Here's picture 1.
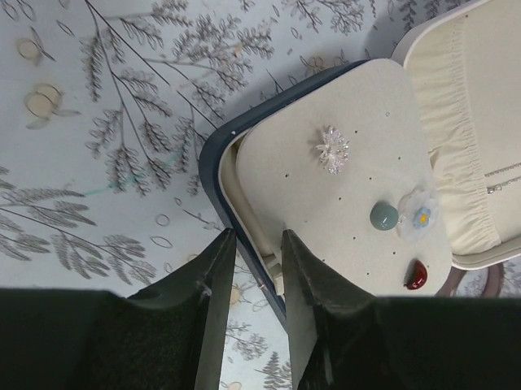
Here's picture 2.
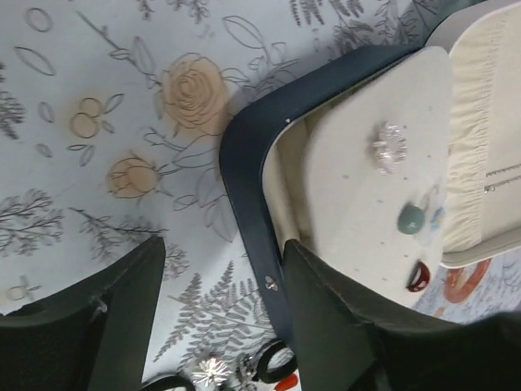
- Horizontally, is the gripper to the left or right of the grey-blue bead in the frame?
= left
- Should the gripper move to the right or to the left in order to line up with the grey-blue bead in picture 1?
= right
